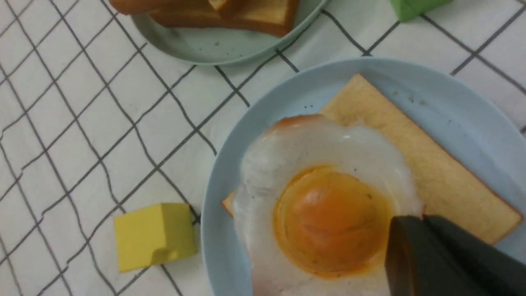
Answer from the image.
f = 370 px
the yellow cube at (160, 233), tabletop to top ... 3.5 cm
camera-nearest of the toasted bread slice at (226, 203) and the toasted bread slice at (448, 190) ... the toasted bread slice at (448, 190)
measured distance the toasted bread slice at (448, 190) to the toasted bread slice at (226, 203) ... 13.2 cm
